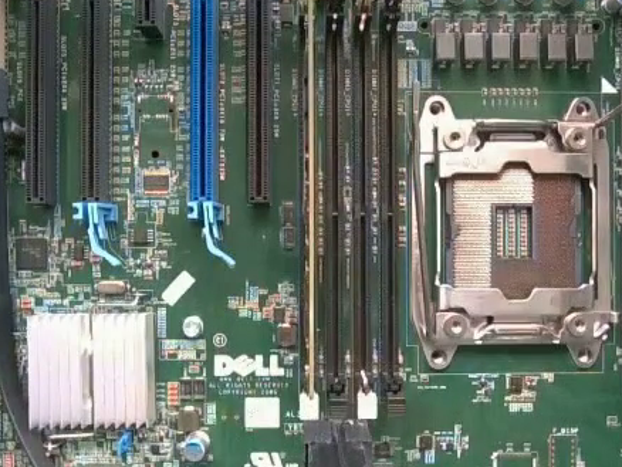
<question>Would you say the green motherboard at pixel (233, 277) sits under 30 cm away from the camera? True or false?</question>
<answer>true</answer>
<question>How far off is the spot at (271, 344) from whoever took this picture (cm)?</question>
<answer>21.1 cm</answer>
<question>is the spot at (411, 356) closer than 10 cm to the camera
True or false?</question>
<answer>false</answer>
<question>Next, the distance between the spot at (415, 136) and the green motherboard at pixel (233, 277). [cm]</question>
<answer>8.5 cm</answer>
